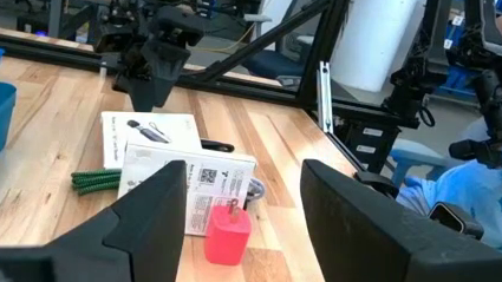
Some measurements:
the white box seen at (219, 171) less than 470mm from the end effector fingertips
yep

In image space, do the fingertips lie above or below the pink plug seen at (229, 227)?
above

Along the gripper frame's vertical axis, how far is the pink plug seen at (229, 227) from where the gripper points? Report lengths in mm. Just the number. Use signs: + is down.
147

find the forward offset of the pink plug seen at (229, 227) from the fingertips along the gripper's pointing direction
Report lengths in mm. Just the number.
174

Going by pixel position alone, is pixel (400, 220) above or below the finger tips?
below

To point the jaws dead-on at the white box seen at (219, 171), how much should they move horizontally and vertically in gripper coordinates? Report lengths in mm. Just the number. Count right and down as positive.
[-5, 107]

